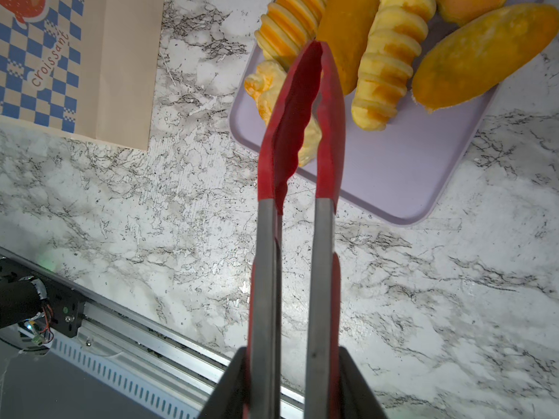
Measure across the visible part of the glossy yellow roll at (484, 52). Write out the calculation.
Physical size ~ 5.6 cm
Edges: (465, 25), (503, 79)
Size in the image = sqrt((503 - 465)**2 + (79 - 25)**2) = 66 px
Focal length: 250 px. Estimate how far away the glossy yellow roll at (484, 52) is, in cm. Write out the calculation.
Distance from the camera = focal length * physical size / size in the image = 250 * 5.6 / 66 = 21.2 cm
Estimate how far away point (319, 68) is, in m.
0.120
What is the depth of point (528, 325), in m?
0.266
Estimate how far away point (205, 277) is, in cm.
36.2
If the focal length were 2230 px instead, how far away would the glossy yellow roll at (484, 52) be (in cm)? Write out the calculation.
Distance from the camera = focal length * physical size / size in the image = 2230 * 5.6 / 66 = 189.2 cm
